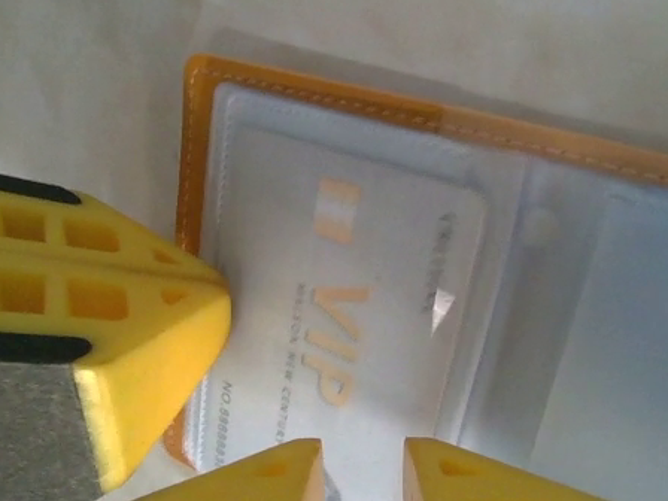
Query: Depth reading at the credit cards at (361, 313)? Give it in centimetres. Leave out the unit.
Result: 11.2
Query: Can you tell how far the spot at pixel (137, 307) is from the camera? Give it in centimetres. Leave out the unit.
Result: 10.5
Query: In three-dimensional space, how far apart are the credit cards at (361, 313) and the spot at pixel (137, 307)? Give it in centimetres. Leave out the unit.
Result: 4.1
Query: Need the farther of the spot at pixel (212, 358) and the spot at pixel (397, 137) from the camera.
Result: spot at pixel (212, 358)
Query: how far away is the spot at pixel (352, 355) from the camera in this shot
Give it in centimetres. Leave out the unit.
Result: 11.5
